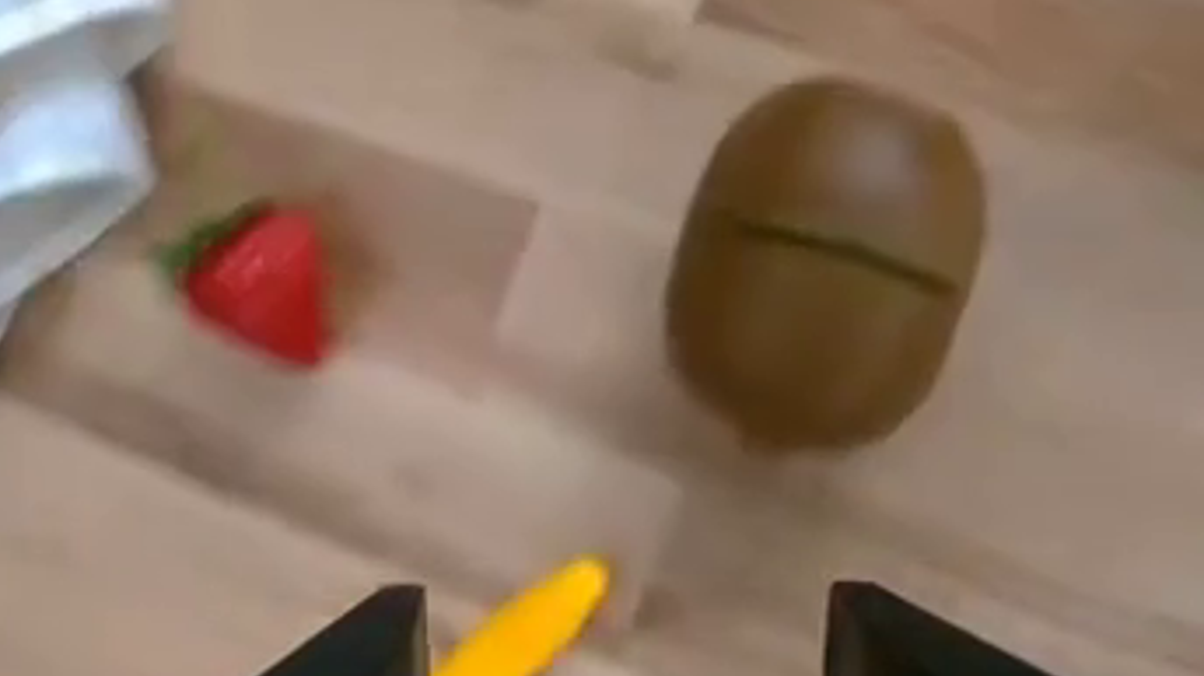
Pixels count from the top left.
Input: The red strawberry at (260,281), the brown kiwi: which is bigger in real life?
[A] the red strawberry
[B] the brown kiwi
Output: B
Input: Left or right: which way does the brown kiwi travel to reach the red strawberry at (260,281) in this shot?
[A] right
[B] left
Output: B
